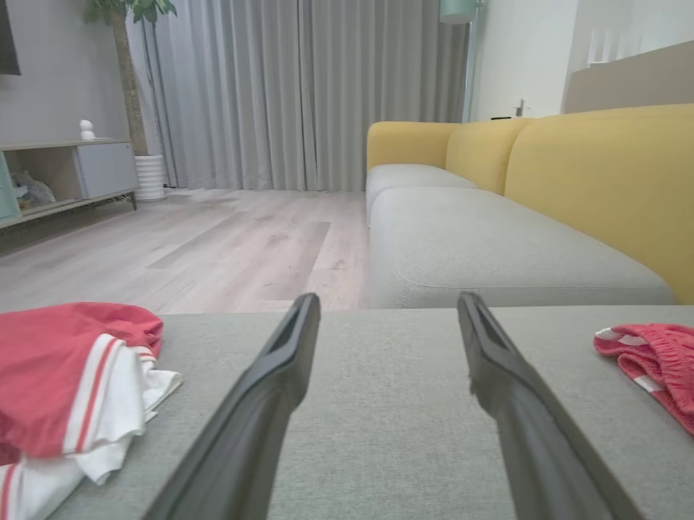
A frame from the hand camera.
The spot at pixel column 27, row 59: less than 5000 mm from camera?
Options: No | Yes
Yes
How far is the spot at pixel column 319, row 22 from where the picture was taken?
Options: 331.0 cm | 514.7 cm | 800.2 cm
331.0 cm
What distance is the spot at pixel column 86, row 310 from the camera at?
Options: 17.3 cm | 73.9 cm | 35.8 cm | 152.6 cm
35.8 cm
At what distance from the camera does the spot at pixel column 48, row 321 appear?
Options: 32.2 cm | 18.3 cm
32.2 cm
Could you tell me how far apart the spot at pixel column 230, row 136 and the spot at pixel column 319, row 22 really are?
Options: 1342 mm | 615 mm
1342 mm
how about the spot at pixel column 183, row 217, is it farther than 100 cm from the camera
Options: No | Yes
Yes
